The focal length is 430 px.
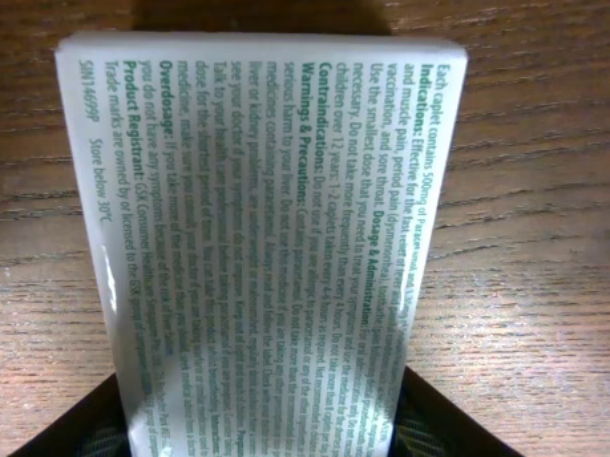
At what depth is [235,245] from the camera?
2.43 inches

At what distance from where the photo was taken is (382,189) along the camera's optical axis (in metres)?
0.061

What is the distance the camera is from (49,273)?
9.1 centimetres

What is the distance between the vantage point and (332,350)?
0.232 feet

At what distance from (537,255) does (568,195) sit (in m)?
0.014

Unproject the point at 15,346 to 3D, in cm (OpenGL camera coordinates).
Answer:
(-6.9, -2.8, -9.7)

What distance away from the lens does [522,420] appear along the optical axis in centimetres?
12.0

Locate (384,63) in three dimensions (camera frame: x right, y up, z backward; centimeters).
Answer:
(1.0, 2.1, -5.5)

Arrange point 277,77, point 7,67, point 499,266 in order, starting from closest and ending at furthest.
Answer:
1. point 277,77
2. point 7,67
3. point 499,266

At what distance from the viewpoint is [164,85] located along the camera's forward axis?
0.052 m

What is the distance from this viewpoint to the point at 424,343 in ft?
0.350

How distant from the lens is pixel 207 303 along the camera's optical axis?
65mm

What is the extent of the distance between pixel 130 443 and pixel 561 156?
10.0 cm

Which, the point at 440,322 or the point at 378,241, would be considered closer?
the point at 378,241

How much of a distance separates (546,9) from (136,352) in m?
0.093

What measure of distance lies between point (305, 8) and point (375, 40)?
2.6 cm

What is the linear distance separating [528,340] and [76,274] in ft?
0.352

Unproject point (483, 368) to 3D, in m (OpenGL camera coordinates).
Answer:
(0.044, -0.035, -0.111)

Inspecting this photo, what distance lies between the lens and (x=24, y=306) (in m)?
0.093

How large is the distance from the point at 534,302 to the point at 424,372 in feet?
0.101

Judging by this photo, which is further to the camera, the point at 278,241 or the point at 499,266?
the point at 499,266

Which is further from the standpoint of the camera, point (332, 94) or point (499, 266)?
point (499, 266)

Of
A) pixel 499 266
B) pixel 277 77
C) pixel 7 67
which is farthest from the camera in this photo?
pixel 499 266
